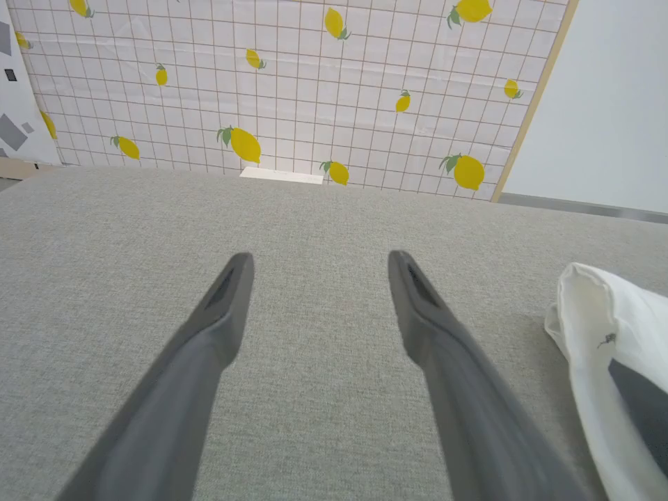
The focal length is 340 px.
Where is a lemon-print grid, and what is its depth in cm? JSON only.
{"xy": [332, 81], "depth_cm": 76.7}
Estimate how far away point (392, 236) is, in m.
0.316
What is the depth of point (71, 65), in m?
0.811
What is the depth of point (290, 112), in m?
0.817
